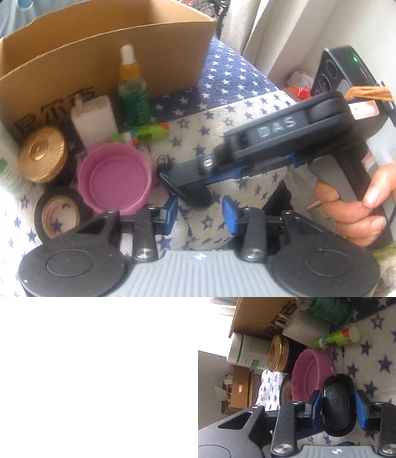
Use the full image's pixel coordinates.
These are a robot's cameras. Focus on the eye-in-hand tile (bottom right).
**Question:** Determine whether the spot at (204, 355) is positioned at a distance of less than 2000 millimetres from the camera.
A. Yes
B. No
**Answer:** A

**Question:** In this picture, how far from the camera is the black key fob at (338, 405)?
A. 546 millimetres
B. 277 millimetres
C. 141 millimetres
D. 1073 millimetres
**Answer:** C

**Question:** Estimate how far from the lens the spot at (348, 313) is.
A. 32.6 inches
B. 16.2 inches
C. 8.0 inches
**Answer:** C

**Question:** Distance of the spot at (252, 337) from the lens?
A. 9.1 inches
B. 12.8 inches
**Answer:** B

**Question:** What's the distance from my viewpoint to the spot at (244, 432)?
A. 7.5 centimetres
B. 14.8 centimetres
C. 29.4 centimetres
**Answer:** A

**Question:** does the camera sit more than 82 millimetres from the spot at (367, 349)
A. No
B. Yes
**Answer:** B

